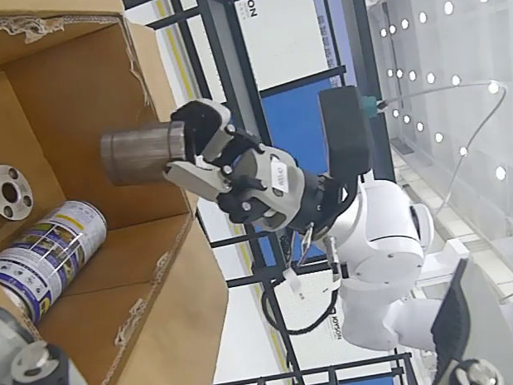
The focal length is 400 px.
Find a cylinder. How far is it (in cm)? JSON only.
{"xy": [135, 157], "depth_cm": 33.0}
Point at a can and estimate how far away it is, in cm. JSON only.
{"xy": [43, 260], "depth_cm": 35.5}
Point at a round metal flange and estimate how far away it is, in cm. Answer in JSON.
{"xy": [7, 193], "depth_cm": 38.4}
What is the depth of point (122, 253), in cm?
44.4
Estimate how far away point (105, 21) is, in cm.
37.1
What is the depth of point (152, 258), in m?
0.415
